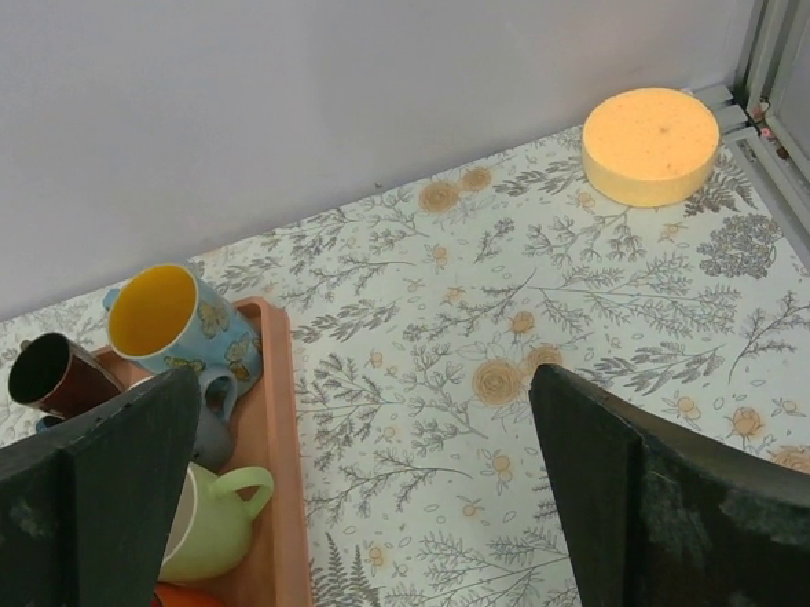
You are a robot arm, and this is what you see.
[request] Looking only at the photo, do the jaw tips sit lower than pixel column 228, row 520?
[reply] No.
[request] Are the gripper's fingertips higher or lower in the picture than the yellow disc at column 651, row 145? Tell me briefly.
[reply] In the picture, the gripper's fingertips appear lower than the yellow disc at column 651, row 145.
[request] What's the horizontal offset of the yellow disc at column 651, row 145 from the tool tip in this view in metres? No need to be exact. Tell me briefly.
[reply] From here, 0.23 meters right.
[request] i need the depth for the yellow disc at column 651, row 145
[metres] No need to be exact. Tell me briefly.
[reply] Maybe 0.49 meters.
